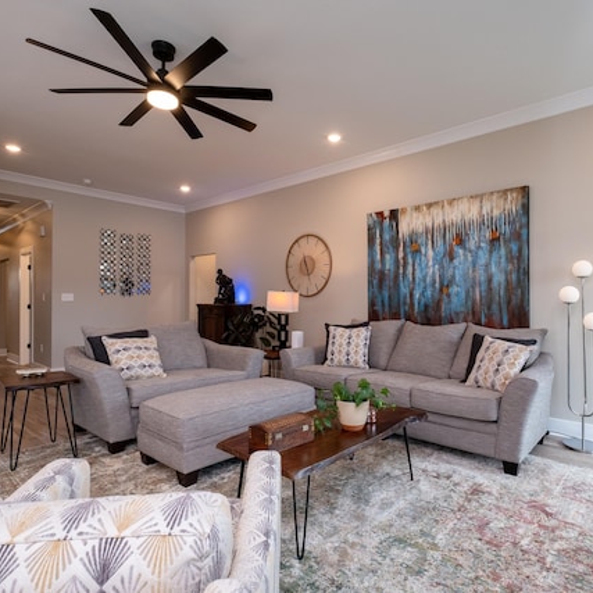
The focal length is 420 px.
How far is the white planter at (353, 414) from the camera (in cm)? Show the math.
Edge pixels: (337, 414), (368, 414)
Physical span ≈ 18.3 cm
Span in the image = 368 - 337 = 31 px
Depth = focal length · physical span / span in the image = 420 · 18.3 / 31 = 247.9 cm
